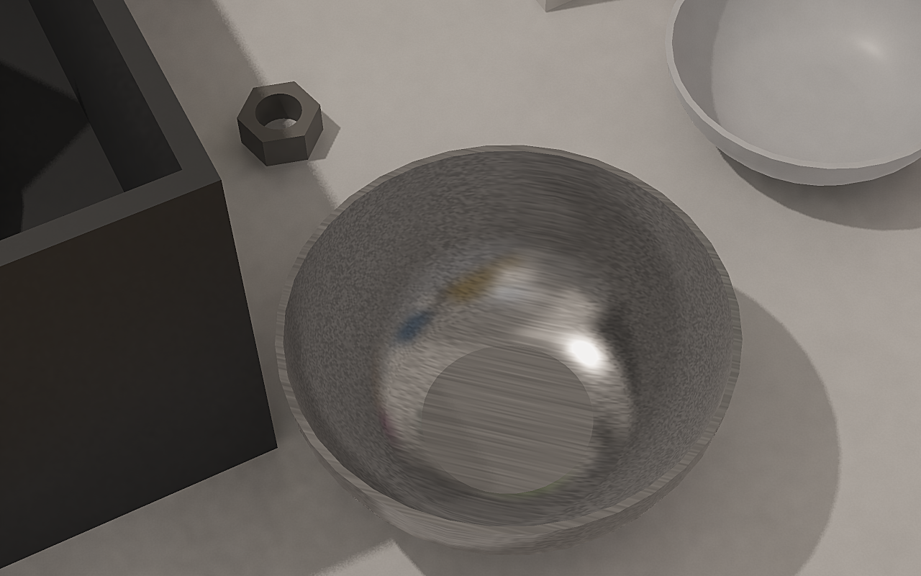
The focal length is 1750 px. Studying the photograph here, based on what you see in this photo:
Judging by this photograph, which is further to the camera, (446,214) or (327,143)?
(327,143)

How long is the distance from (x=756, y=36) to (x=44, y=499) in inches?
15.00

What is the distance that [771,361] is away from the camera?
2.330 feet

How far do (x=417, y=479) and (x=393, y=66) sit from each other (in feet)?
0.723

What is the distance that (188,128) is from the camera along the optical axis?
1.851ft

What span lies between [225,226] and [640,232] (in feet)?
0.618

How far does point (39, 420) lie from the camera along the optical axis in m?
0.603

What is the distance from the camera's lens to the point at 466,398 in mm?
698

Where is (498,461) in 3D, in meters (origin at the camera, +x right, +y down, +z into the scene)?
(0.015, 0.068, 0.681)

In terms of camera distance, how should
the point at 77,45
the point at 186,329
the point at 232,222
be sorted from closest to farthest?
1. the point at 186,329
2. the point at 77,45
3. the point at 232,222

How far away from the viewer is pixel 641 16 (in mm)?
821

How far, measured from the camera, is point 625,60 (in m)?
0.805

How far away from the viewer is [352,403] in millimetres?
680

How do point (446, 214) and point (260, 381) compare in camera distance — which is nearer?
point (260, 381)

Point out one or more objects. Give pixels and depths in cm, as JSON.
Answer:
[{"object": "bowl", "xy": [508, 348], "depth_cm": 71.1}]

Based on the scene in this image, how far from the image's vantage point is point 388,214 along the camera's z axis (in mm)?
690

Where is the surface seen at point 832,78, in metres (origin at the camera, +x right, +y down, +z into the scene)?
(0.168, -0.095, 0.791)

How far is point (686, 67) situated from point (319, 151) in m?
0.167
